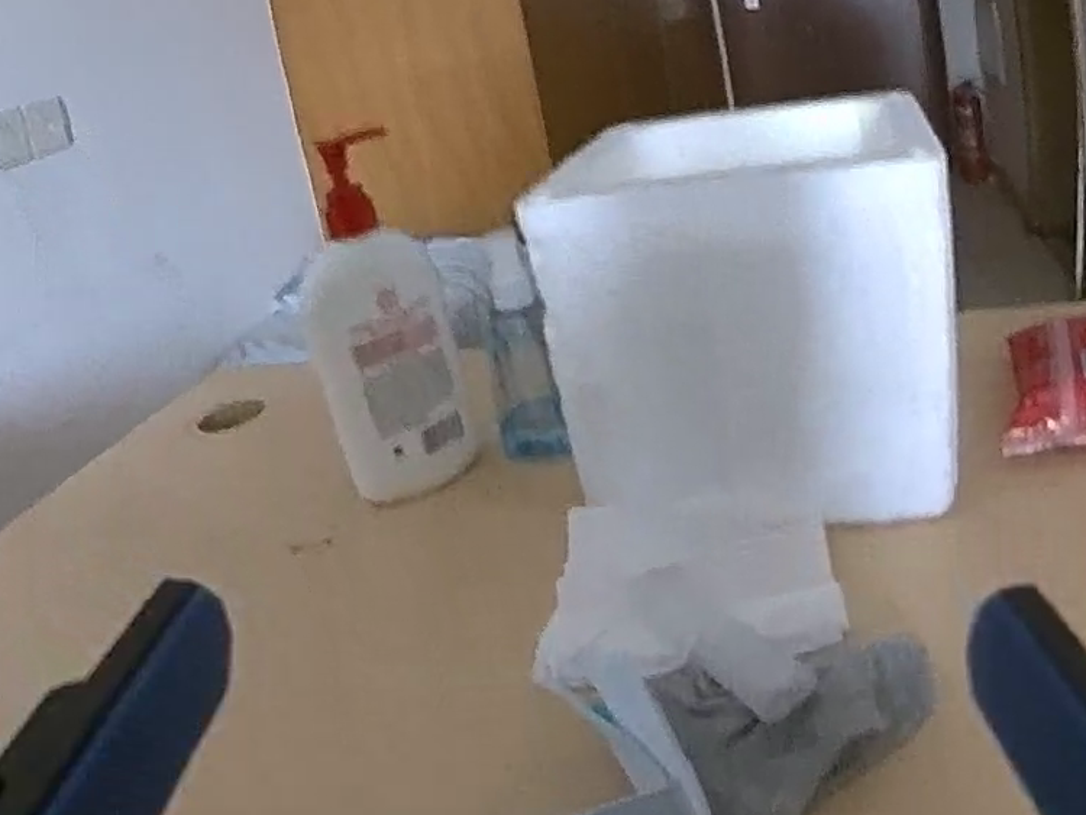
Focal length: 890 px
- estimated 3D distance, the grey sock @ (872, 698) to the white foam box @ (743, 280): 16.5 cm.
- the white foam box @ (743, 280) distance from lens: 34.3 cm.
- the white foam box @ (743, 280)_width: 16.7 cm.
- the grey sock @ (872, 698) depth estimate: 25.0 cm.
